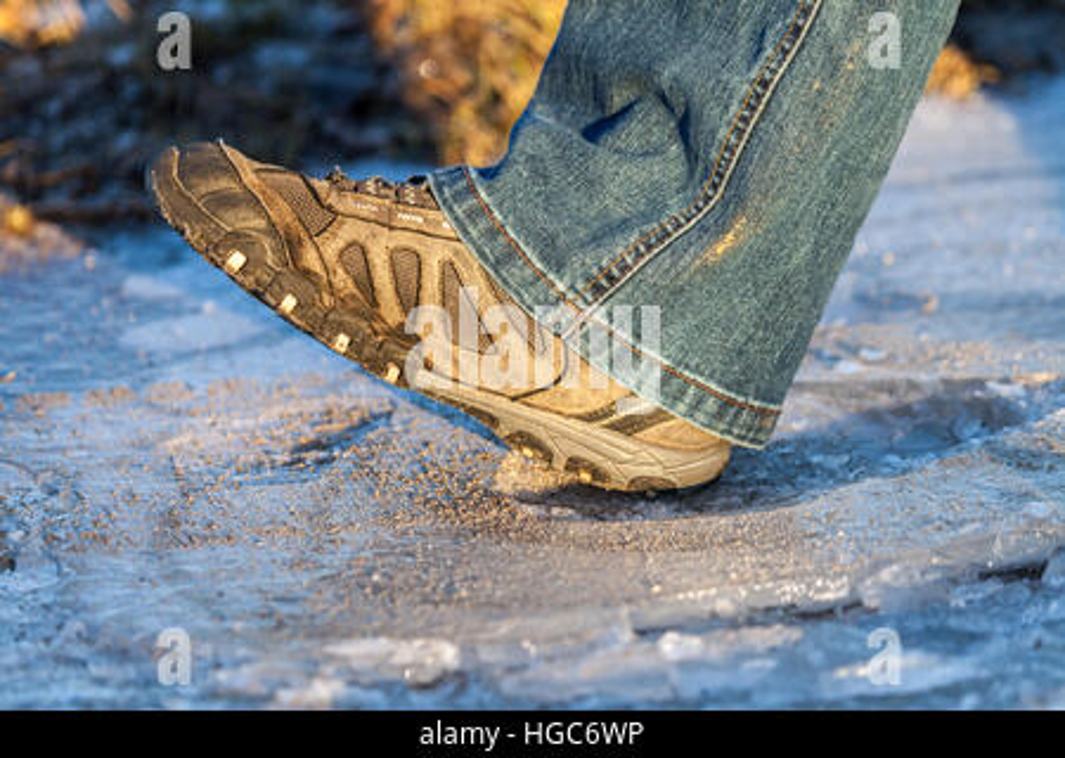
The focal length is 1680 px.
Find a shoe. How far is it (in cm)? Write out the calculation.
Pixel: (415, 309)
Endpoints: (159, 157), (708, 479)
Apparent size = sqrt((708 - 159)**2 + (479 - 157)**2) = 636 px
Physical size ~ 29.0 cm
Depth = focal length * physical size / apparent size = 1680 * 29.0 / 636 = 76.6 cm
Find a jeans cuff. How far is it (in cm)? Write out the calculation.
Pixel: (576, 328)
Endpoints: (429, 183), (763, 446)
Apparent size = sqrt((763 - 429)**2 + (446 - 183)**2) = 425 px
Physical size ~ 18.9 cm
Depth = focal length * physical size / apparent size = 1680 * 18.9 / 425 = 74.7 cm
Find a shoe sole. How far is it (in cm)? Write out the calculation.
Pixel: (391, 361)
Endpoints: (150, 185), (699, 484)
Apparent size = sqrt((699 - 150)**2 + (484 - 185)**2) = 625 px
Physical size ~ 28.6 cm
Depth = focal length * physical size / apparent size = 1680 * 28.6 / 625 = 76.9 cm
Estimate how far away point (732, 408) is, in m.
0.75
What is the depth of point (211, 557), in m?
0.73
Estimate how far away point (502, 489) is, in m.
0.79
